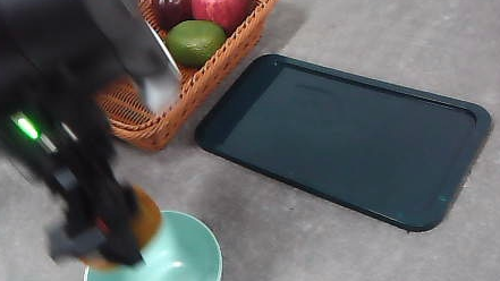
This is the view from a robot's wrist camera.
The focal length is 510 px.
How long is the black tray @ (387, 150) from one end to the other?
26.5 cm
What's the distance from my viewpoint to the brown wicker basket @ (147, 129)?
52.3 cm
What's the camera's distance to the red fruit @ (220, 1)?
61.0 cm
